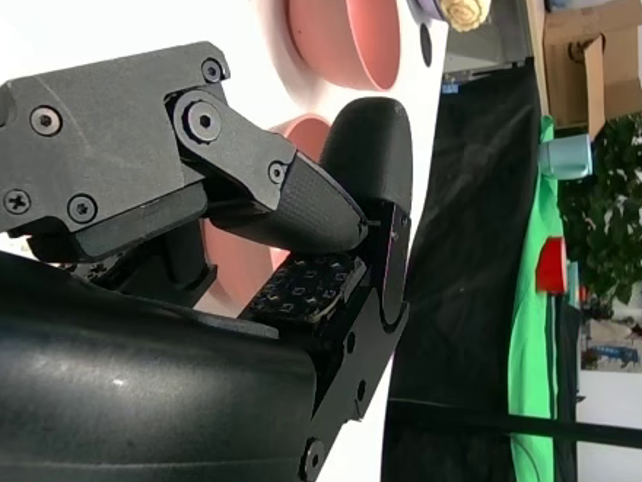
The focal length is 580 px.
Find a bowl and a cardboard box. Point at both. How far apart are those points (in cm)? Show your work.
Bowl: at (345, 27), depth: about 37.1 cm
Cardboard box: at (591, 44), depth: about 158.9 cm
Gap across the image: about 81.3 cm
Depth gap = 158.9 - 37.1 = 121.8 cm
Total distance = sqrt(gap across the image^2 + depth gap^2) = sqrt(81.3^2 + 121.8^2) = 146.4 cm
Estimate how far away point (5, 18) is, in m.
0.208
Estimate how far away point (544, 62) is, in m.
1.669
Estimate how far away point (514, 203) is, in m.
0.931
